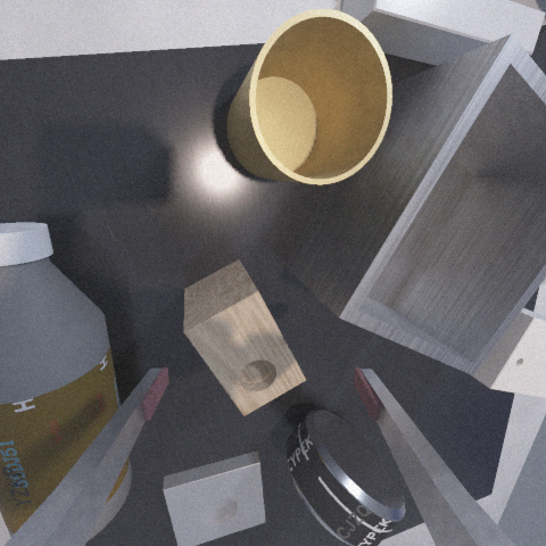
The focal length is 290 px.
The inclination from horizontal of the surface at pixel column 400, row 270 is 0 degrees.
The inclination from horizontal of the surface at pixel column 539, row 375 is 0 degrees.
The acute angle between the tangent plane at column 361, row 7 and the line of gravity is 0 degrees.
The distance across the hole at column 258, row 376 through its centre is 20 millimeters.
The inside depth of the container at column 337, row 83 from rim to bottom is 63 millimeters.
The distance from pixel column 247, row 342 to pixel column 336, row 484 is 114 millimeters.
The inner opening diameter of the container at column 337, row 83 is 52 millimeters.
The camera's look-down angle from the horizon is 65 degrees.
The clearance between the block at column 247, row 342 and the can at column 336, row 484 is 63 millimeters.
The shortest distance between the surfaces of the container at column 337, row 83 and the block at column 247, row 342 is 52 millimeters.
